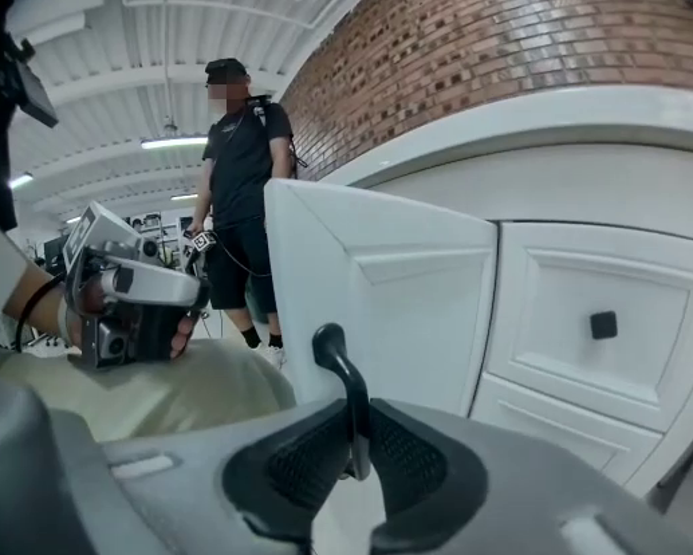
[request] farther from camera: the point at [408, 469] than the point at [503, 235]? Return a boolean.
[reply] false
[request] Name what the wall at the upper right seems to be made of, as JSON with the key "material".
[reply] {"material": "brick"}
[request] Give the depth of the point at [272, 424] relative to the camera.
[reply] 6.9 cm
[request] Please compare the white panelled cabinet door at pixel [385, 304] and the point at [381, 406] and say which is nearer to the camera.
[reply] the point at [381, 406]
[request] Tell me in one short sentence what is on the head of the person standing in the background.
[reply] A dark cap is on the standing person's head.
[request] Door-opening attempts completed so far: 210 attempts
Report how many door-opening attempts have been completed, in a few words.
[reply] 210 attempts
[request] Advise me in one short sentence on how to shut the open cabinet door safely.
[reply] Push it gently by its handle and keep fingers clear of the closing edge.
